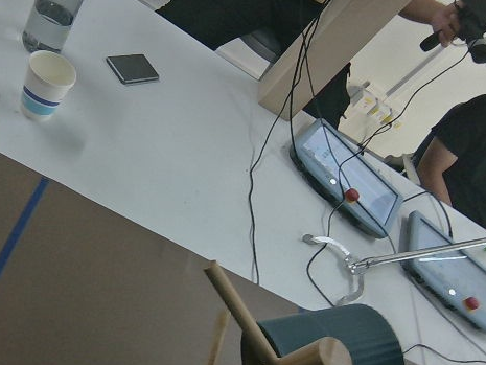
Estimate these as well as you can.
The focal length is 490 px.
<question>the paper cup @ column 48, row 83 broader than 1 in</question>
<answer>yep</answer>
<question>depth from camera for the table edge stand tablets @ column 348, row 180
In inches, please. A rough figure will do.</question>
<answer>about 45 in</answer>
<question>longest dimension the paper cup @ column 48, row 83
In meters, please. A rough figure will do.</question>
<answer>about 0.11 m</answer>
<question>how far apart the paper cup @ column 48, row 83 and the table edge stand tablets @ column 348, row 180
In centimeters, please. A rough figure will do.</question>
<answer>about 73 cm</answer>
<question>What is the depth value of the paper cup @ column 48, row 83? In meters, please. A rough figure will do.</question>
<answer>about 0.71 m</answer>
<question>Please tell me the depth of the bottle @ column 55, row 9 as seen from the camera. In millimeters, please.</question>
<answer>about 784 mm</answer>
